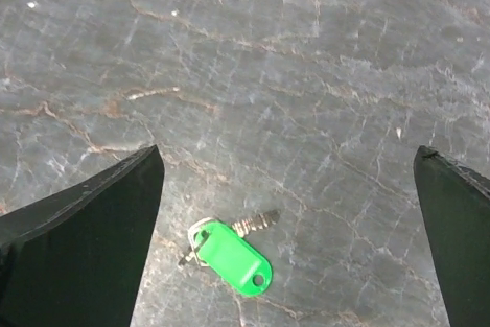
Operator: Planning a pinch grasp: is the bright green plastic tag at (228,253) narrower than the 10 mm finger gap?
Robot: no
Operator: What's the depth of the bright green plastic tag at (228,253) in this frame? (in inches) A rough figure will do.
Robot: about 10 in
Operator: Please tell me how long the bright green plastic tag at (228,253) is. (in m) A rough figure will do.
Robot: about 0.05 m
